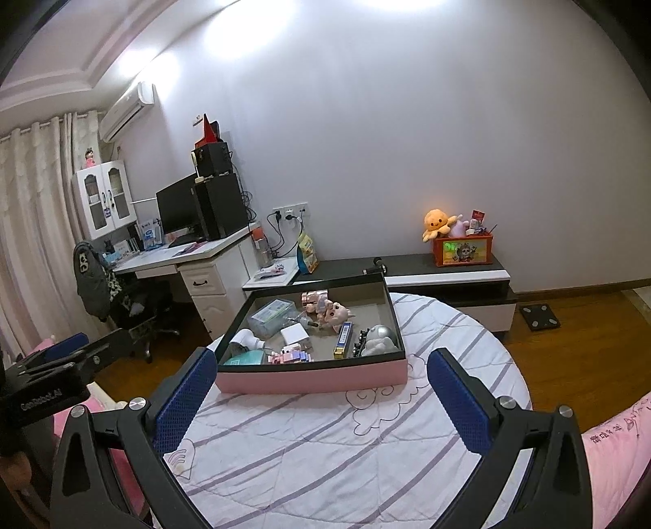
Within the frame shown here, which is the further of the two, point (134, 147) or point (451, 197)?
point (134, 147)

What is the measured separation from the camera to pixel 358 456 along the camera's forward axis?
222 millimetres

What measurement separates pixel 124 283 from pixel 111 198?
0.931 m

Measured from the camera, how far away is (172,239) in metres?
1.904

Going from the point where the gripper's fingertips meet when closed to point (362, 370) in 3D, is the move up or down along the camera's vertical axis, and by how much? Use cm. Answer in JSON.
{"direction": "down", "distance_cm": 7.6}

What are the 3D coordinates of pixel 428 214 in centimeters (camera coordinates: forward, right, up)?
(122.6, 57.5, 34.5)

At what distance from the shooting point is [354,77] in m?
1.077

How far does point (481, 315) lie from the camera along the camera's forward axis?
1.082 metres

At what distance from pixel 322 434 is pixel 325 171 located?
1401 mm

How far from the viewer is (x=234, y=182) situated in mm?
1447

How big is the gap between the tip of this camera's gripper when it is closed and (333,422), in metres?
0.200

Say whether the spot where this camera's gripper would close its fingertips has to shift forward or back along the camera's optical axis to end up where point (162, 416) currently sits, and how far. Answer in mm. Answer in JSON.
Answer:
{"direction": "back", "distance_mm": 69}

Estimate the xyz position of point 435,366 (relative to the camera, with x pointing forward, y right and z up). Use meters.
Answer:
(0.099, 0.052, -0.039)

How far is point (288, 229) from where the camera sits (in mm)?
1605

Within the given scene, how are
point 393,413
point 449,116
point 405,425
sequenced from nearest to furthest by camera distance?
point 405,425
point 393,413
point 449,116

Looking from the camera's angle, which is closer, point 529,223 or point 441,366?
point 441,366

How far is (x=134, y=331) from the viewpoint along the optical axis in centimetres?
166.4

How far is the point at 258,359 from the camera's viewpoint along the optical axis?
1.139 ft

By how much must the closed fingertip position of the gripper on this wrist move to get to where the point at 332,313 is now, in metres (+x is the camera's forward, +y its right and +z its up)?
(0.305, 0.019, -0.023)

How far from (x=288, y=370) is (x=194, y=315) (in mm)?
2196

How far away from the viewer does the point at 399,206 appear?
53.75 inches

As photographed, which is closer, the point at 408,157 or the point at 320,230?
the point at 408,157

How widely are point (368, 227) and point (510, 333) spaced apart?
1.090m

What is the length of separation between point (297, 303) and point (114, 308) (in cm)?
179.2

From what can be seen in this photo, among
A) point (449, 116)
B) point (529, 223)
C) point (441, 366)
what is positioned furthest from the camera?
point (529, 223)

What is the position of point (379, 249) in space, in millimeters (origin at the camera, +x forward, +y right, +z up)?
(1513, 359, 182)

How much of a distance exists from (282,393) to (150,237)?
92.73 inches
